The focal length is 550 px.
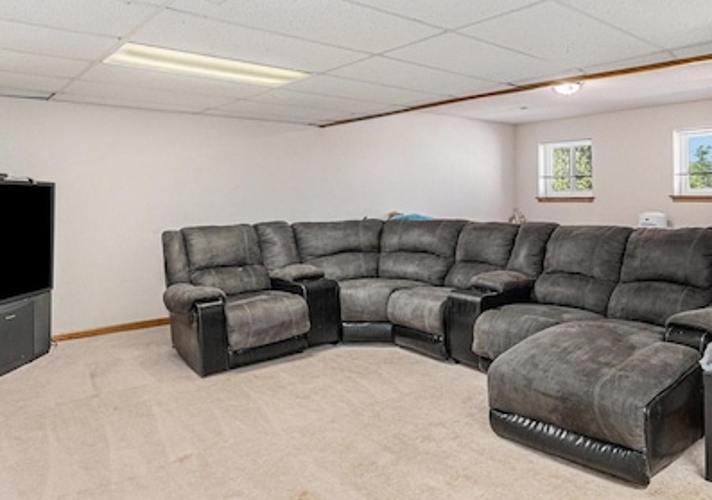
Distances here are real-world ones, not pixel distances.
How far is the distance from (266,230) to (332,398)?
2.23 metres

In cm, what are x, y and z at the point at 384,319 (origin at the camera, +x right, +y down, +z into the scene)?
(26, 59, 480)

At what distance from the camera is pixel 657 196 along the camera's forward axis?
6.67m

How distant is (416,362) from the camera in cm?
427

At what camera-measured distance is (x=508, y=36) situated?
2945mm

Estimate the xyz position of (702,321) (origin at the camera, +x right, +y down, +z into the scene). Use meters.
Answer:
(1.82, 0.38, 2.77)

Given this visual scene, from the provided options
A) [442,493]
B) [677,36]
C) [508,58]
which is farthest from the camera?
[508,58]

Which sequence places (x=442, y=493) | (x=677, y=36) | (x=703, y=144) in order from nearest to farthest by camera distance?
(x=442, y=493) → (x=677, y=36) → (x=703, y=144)

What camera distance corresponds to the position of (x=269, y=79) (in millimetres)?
4135

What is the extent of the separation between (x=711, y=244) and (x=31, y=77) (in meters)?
4.75

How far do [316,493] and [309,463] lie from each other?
29cm

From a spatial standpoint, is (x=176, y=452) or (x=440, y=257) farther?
(x=440, y=257)

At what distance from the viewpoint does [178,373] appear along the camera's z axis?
13.9 feet

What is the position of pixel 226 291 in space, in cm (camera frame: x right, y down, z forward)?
(-106, 33, 485)

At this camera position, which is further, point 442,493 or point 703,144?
point 703,144

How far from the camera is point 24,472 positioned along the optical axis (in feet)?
9.27

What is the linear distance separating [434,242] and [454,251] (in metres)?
0.23

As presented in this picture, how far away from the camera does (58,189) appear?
5.14 metres

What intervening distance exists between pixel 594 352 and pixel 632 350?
0.66 feet

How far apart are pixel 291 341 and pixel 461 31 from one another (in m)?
2.69

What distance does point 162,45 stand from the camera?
127 inches

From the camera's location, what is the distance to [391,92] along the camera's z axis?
450 cm

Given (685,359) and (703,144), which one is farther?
(703,144)
